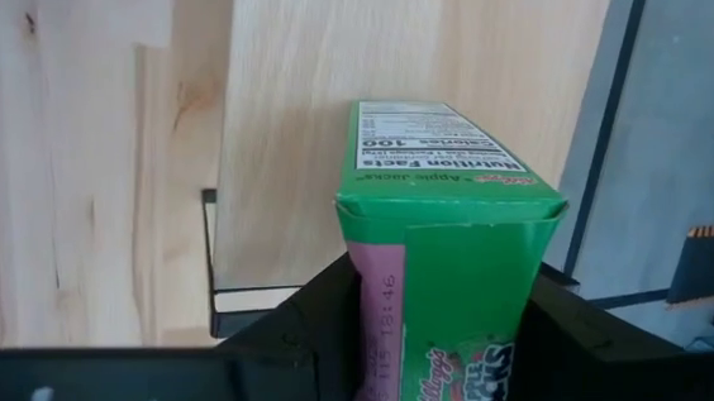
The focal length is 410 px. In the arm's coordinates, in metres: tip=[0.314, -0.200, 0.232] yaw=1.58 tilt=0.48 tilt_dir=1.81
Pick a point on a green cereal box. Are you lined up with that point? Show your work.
Green cereal box: at (446, 225)
Where the gripper would land: (319, 193)
Gap right in the image ≈ -0.017 m, after correcting for the viewing angle (in raw pixels, the point is right of the landing spot)
Gap up in the image ≈ 0.023 m, after correcting for the viewing angle (in raw pixels, the point is below the landing spot)
Image right, in the arm's axes = (cos(yaw), sin(yaw)) = (cos(1.58), sin(1.58)) = (-0.009, 1.000)
Image up, in the arm's axes = (-sin(yaw), cos(yaw)) = (-1.000, -0.009)
Move = gap right × image right + gap up × image up = -0.017 × (-0.009, 1.000) + 0.023 × (-1.000, -0.009) = (-0.023, -0.017) m
New position = tip + move = (0.314, -0.200) + (-0.023, -0.017) = (0.291, -0.217) m
Length of the move = √((-0.023)² + (-0.017)²) = 0.029 m
Lined up (within 0.02 m)? 0.029 ≥ 0.02, so no
